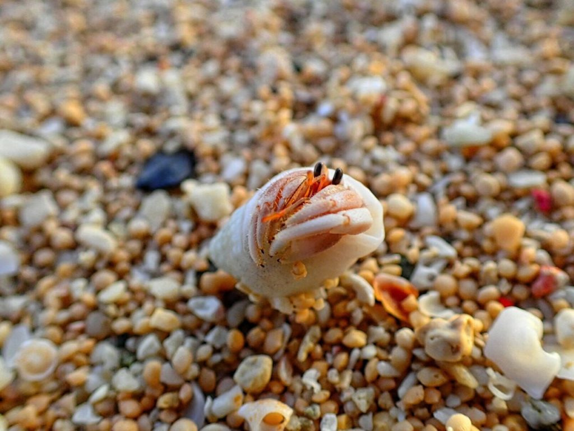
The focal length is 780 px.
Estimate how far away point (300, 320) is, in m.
0.065
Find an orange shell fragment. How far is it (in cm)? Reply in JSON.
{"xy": [393, 293], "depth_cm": 6.6}
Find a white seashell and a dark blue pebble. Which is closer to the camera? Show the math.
White seashell: pixel (299, 233), depth ≈ 5.5 cm
Dark blue pebble: pixel (166, 170), depth ≈ 7.8 cm
Compare the depths: 5.5 < 7.8
Answer: white seashell
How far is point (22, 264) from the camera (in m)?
0.073
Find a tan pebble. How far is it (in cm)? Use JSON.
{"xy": [448, 338], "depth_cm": 6.0}
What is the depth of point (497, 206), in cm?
7.3
